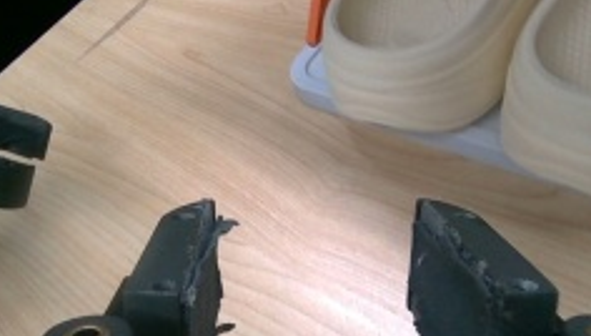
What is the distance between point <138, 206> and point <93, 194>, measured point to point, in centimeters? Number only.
3.7
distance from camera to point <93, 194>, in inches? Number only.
12.7
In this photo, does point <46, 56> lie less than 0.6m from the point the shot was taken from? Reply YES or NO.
YES
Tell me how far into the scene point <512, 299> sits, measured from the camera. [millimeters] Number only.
72
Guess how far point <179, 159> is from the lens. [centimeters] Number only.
31.8
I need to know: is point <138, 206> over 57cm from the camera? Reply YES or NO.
NO
